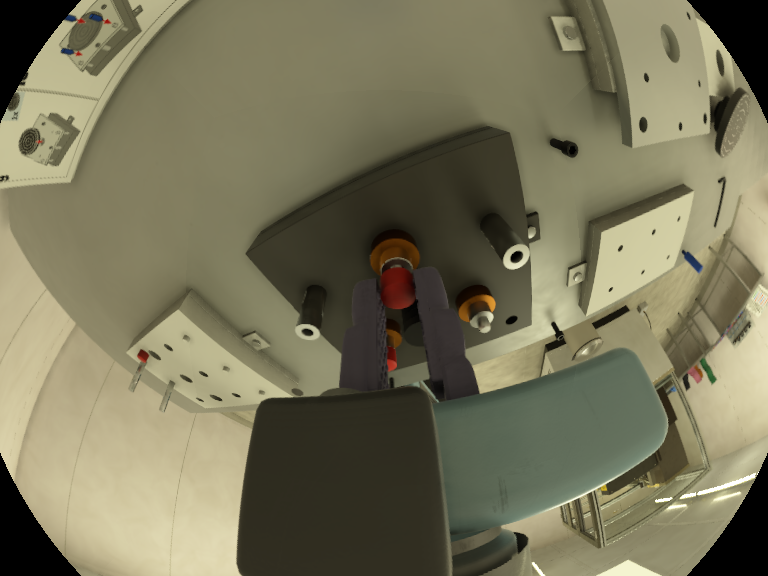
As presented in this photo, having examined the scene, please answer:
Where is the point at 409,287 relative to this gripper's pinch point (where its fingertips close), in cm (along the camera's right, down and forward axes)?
(1.2, -0.1, -1.2)

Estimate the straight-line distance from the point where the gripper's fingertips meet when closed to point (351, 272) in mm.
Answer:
36

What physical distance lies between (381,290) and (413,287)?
0.046 ft

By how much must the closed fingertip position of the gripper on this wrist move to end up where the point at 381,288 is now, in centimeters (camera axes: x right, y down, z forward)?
(0.0, -0.1, -0.8)

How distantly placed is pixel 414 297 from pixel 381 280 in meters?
0.017

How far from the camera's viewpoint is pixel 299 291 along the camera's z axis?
15.7cm

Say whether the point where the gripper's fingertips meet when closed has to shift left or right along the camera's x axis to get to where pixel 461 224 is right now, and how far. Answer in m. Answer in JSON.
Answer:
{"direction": "right", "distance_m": 0.043}

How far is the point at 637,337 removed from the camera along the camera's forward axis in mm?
1316

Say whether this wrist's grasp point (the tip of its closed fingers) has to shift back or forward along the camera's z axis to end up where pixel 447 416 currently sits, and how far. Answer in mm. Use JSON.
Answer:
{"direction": "back", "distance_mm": 70}

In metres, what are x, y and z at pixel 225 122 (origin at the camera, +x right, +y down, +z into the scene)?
(-0.093, -0.097, 0.105)

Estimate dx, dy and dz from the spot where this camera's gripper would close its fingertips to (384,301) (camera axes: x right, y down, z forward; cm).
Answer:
(0.1, 0.5, -0.7)

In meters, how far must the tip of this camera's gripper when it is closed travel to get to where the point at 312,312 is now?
0.045

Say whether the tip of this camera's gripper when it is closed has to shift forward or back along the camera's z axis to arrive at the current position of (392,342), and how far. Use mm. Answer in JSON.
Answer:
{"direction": "forward", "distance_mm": 51}

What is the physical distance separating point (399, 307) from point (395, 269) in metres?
0.017

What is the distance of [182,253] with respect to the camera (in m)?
0.162

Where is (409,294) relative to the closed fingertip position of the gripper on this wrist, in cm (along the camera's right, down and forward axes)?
(1.2, 0.2, -1.0)

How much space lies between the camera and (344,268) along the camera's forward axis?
14.6 centimetres

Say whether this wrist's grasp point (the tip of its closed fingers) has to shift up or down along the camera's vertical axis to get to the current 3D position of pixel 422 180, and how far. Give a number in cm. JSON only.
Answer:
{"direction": "up", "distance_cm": 5.3}

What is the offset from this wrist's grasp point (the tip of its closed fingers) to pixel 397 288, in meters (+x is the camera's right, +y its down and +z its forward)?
(0.007, -0.001, -0.012)

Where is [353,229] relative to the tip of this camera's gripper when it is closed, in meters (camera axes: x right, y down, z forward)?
(-0.015, -0.032, 0.011)
